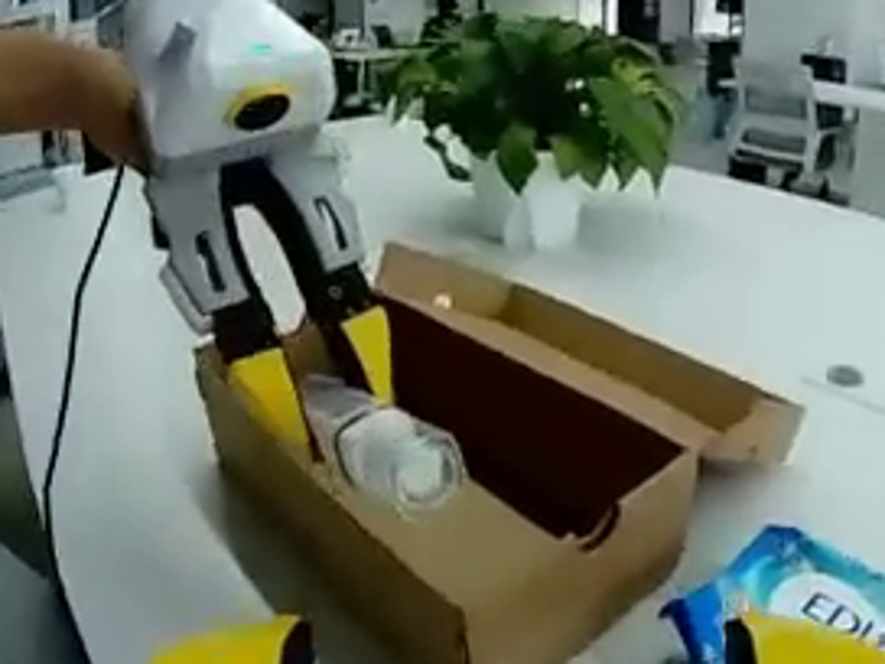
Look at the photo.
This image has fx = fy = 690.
Q1. Can I get the width of the bottle located at (388,454)?
A1. 1.2 inches

Q2. How far from the camera would you say the cardboard shoe box located at (584,421) is?
A2. 15.1 inches

Q3. Please compute the straight-line distance between the cardboard shoe box located at (584,421) and the potted plant located at (548,109).
A3. 19.0 inches

Q4. which is nearer, the bottle located at (388,454) or the potted plant located at (548,109)
A4. the bottle

